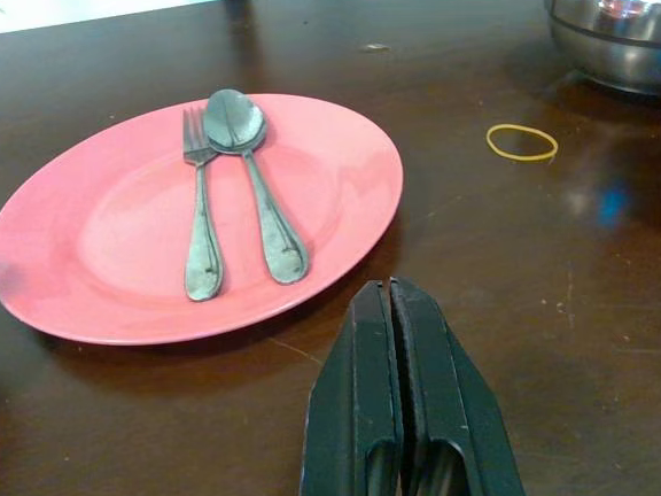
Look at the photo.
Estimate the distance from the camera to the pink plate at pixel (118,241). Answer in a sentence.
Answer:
From the viewpoint of this photo, the pink plate at pixel (118,241) is 247 millimeters away.
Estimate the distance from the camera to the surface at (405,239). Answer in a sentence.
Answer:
From the viewpoint of this photo, the surface at (405,239) is 235 millimeters away.
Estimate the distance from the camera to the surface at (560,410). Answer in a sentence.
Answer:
From the viewpoint of this photo, the surface at (560,410) is 165 millimeters away.
